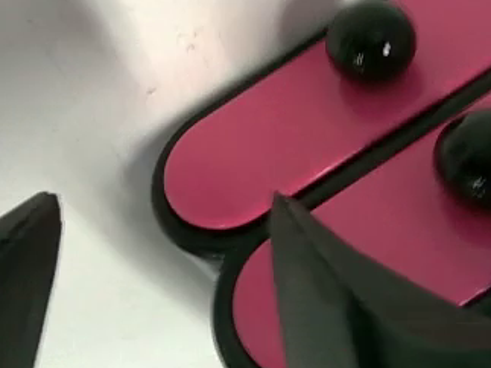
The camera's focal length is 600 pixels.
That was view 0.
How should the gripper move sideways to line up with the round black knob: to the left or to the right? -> right
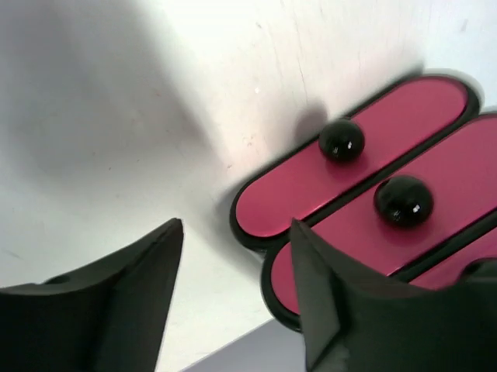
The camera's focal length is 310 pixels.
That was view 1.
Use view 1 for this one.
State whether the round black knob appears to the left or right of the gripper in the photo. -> right
